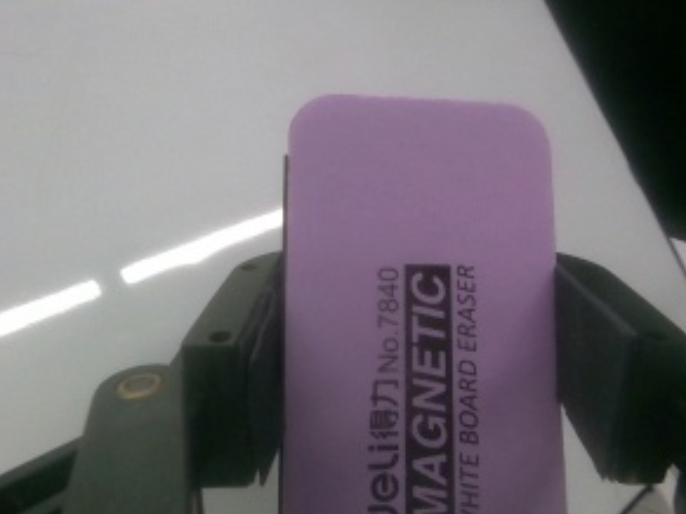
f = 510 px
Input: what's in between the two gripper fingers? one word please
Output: eraser
Input: Checking: how far is the purple eraser seen at 420,319 from point 189,109?
Output: 15.0 cm.
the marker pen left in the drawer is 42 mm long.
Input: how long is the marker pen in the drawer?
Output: it's 42 mm long.
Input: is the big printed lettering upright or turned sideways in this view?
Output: it's turned sideways.
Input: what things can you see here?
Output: there's a purple magnetic eraser, two dark gripper fingers and a shiny white surface.
